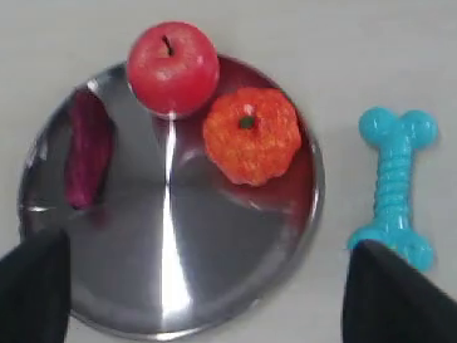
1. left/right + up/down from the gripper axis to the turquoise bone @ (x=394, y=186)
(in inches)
6.1 in to the right, then 5.5 in down
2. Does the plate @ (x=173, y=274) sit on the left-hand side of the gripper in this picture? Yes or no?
yes
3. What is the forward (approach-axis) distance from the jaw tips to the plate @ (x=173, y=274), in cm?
32.4 cm
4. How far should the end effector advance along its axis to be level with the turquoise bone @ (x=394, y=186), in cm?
33.0 cm
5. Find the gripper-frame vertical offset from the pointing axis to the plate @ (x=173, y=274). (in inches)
8.5 in down
